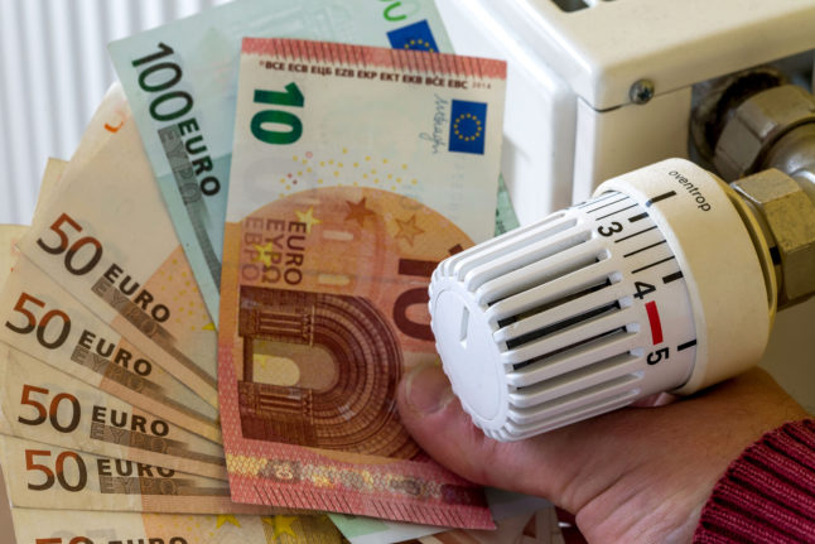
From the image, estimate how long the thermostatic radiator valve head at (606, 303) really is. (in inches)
3.0 inches
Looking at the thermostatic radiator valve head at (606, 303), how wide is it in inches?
1.8 inches
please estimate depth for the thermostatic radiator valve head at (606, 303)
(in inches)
14.0 inches
